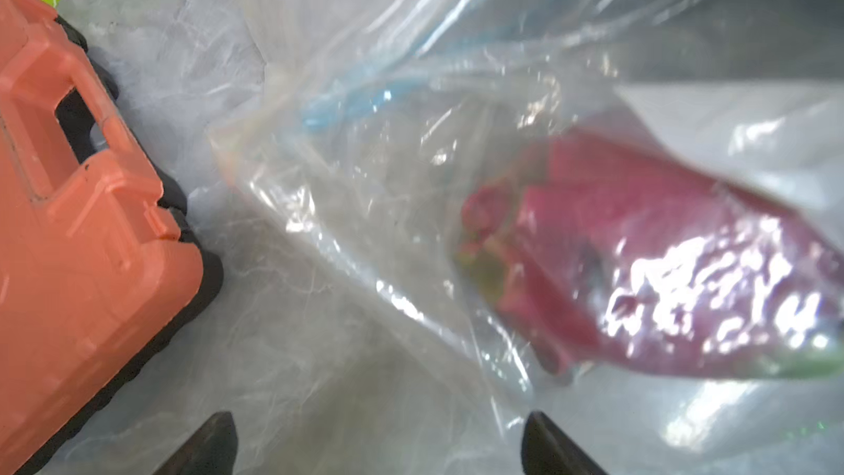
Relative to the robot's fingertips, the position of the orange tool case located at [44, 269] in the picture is higher.
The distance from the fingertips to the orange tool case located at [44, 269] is 20 centimeters.
